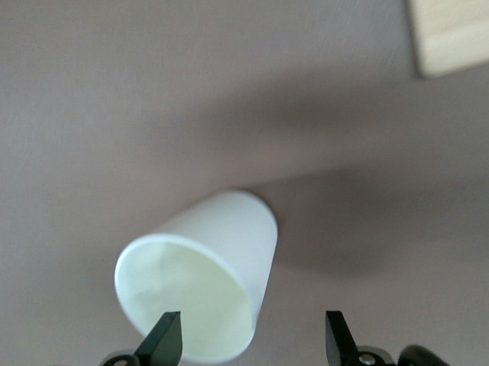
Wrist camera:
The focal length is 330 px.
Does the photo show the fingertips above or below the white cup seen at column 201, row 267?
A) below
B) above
A)
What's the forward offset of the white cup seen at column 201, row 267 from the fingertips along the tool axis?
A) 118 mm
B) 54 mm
B)
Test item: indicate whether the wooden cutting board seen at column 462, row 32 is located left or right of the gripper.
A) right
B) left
A)
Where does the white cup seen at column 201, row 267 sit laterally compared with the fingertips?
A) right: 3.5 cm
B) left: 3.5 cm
B)
